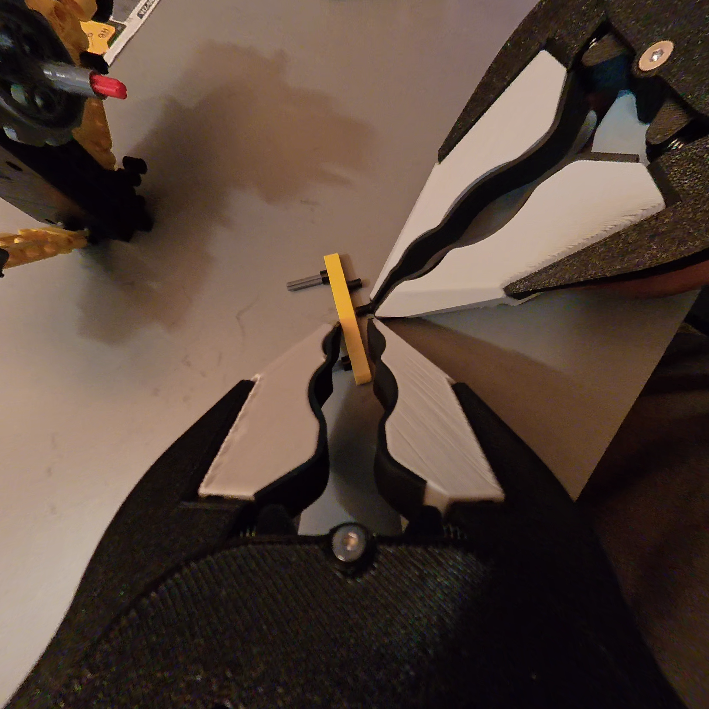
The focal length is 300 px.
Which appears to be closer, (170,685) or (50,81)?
(170,685)

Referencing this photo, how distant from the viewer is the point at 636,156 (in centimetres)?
7.6

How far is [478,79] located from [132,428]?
287 mm

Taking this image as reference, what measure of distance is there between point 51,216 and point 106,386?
0.100m

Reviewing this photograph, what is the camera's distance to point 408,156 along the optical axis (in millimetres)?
178

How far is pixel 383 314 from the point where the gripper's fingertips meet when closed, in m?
0.016

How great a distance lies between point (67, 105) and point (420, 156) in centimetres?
16.1

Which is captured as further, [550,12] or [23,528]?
[23,528]

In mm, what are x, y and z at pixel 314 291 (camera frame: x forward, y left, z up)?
(162, 22, 34)

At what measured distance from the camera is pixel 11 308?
166 millimetres

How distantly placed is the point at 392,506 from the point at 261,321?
0.383ft

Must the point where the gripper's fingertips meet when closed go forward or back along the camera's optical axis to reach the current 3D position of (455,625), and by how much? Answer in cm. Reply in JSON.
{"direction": "back", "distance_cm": 11.0}

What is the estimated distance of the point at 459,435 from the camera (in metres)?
0.078

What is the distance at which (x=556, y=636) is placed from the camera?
4.2 centimetres

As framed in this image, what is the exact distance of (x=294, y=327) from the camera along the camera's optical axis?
0.516 ft

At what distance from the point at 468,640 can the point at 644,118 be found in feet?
0.438

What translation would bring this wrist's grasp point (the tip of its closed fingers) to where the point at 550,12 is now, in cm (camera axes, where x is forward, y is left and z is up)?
(-6.2, -5.9, 8.9)

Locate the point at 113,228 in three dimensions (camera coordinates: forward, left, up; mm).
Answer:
(161, 130, 68)

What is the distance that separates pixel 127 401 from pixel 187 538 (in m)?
0.128

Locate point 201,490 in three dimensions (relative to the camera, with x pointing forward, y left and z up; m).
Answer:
(0.064, 0.033, -0.029)

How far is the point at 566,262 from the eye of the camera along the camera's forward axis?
3.43 inches

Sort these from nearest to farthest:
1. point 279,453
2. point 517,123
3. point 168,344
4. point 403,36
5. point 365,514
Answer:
point 279,453 < point 517,123 < point 365,514 < point 168,344 < point 403,36

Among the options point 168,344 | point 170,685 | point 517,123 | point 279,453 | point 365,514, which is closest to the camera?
point 170,685

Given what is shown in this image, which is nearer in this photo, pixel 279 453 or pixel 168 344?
pixel 279 453

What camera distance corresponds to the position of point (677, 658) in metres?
0.095

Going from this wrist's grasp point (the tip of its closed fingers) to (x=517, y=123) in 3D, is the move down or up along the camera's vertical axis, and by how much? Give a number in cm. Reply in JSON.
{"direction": "up", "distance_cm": 6.1}

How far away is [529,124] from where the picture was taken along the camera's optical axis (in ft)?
0.310
